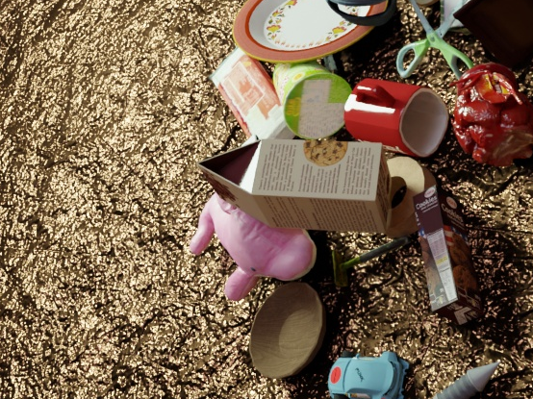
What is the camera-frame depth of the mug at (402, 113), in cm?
106.7
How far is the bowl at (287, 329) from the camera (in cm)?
105.8
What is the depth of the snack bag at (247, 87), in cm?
131.7
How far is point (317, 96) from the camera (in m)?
1.160
